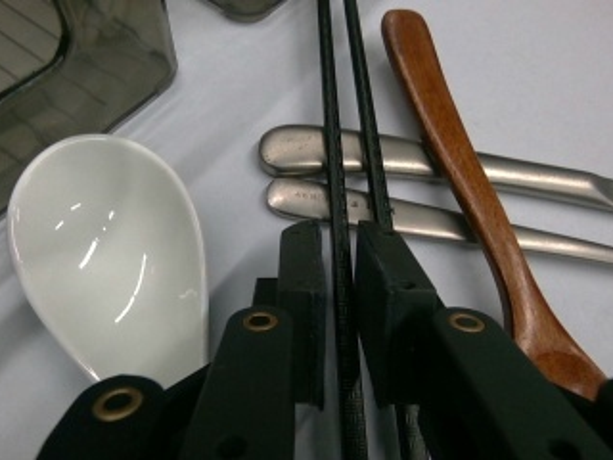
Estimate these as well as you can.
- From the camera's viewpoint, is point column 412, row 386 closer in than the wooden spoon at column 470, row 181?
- yes
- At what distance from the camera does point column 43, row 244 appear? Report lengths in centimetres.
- approximately 9.6 centimetres
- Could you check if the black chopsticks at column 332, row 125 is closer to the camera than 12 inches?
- yes
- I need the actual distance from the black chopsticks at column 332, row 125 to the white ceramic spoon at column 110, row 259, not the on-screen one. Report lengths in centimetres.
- approximately 7.6 centimetres
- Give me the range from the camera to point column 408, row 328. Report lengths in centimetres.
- approximately 7.3 centimetres
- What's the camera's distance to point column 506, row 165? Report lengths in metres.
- approximately 0.136 metres
